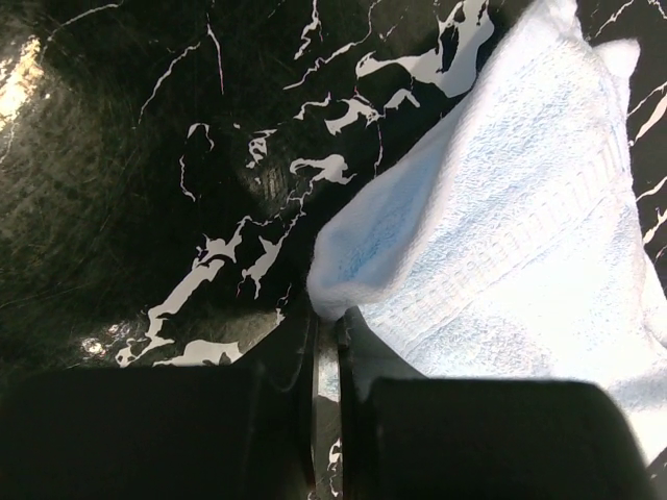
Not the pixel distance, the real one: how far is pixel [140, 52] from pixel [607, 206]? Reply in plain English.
Approximately 19.4 centimeters.
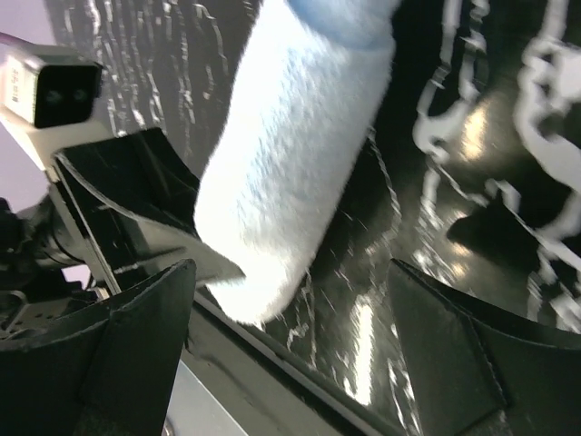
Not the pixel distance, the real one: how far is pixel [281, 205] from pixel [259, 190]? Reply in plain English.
Approximately 1.2 centimeters.
